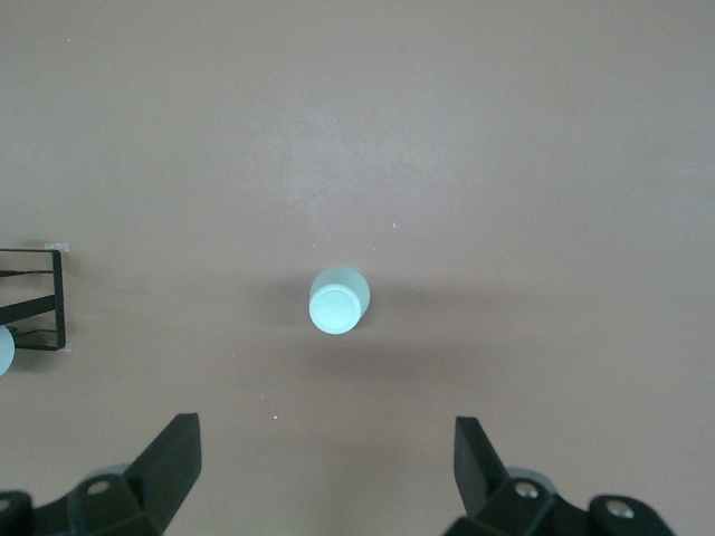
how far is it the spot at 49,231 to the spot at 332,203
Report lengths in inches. 14.4 in
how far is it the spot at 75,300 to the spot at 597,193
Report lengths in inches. 26.7 in
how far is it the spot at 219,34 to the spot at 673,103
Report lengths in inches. 21.6 in
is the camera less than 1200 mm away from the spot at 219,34 yep
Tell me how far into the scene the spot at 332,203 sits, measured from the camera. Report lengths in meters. 0.538 m
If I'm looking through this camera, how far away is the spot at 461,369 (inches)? 22.1 in
